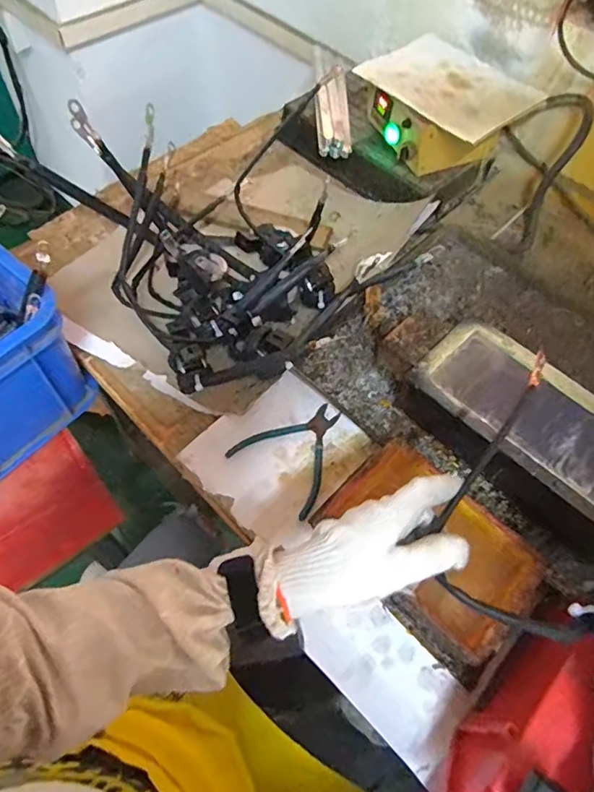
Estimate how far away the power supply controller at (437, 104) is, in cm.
86.5
